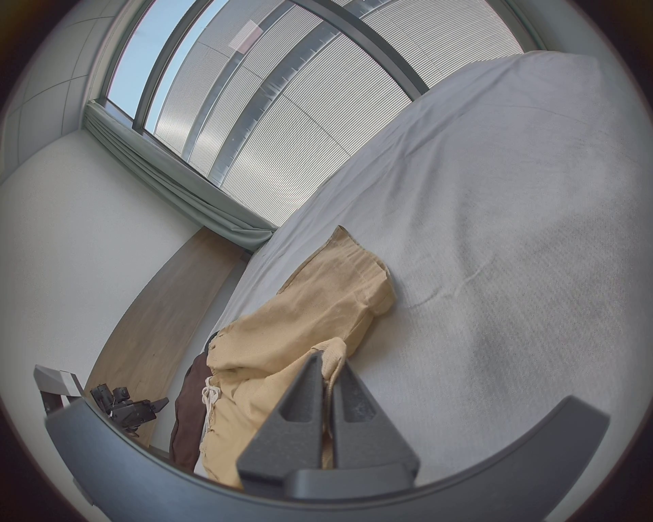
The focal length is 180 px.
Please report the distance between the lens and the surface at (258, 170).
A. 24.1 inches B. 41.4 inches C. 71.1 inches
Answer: B. 41.4 inches
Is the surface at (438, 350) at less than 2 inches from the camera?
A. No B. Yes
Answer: A. No
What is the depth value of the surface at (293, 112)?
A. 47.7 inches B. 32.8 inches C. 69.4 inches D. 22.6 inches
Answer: B. 32.8 inches
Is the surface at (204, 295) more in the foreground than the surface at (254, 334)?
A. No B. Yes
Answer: A. No
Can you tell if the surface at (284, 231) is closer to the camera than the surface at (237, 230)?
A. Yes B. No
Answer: A. Yes
